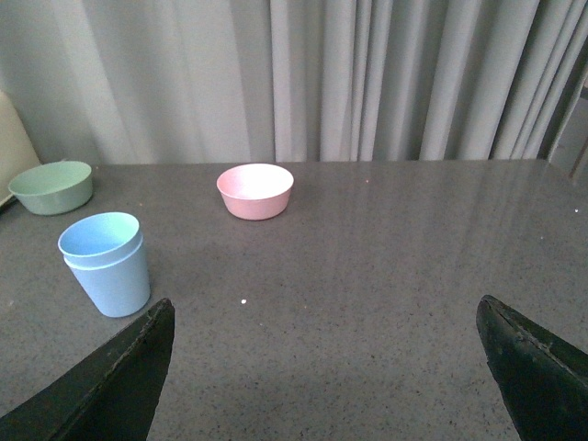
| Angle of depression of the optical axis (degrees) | 33 |
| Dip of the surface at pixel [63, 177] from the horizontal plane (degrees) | 42 |
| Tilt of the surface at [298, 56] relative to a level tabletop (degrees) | 89 |
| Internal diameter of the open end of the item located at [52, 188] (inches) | 4.5 |
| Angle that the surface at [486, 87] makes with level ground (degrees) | 86 |
